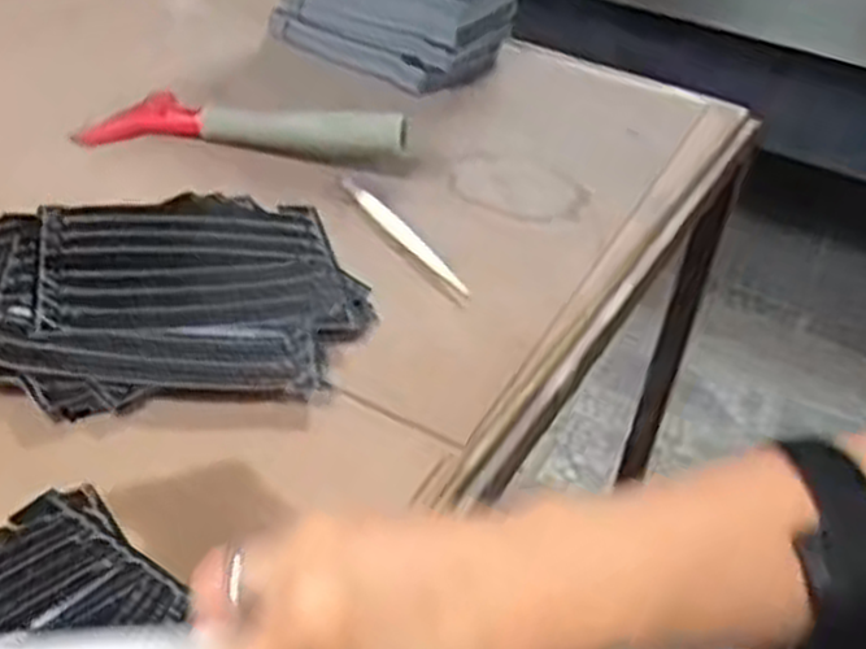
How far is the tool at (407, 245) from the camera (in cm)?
63.9
